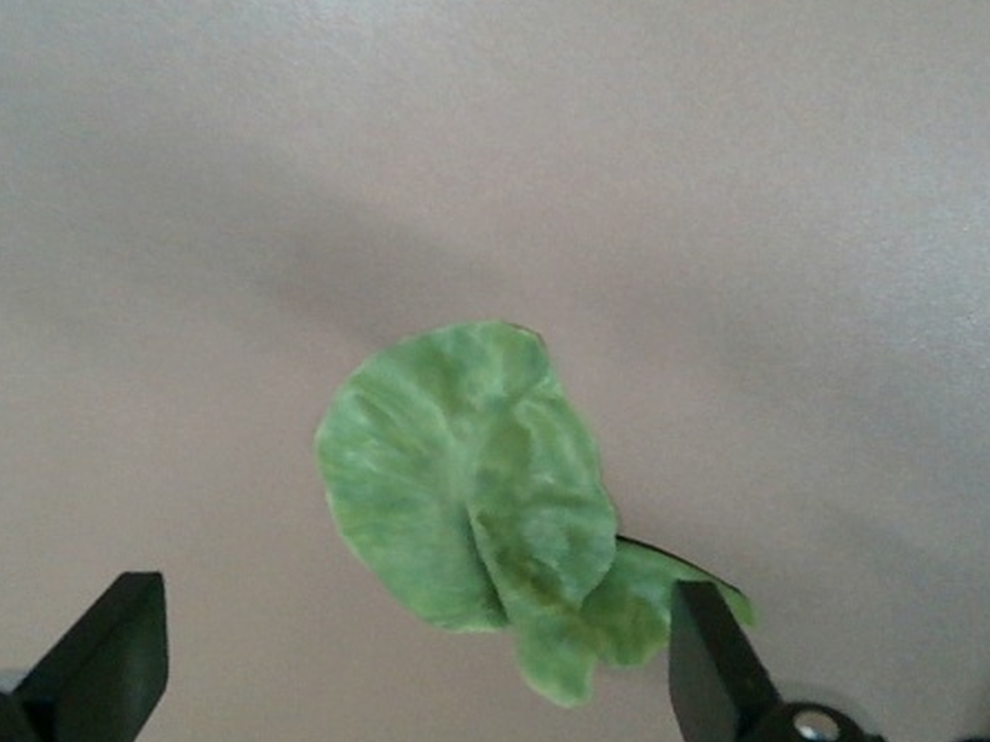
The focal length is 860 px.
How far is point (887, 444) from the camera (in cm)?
24.6
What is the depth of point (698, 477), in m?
0.256
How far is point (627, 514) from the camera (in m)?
0.262
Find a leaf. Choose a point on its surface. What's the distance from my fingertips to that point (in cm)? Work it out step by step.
Where the fingertips would meet: pixel (420, 622), depth: about 16.4 cm
Leaf: pixel (459, 464), depth: about 26.2 cm
Ahead = object depth - fingertip depth = 26.2 - 16.4 = 9.8 cm
Right of the fingertips: about 0.6 cm
Down from the fingertips: about -1.1 cm
Straight-line distance = sqrt(ahead^2 + right^2 + down^2) = sqrt(9.8^2 + 0.6^2 + (-1.1)^2) = 9.9 cm
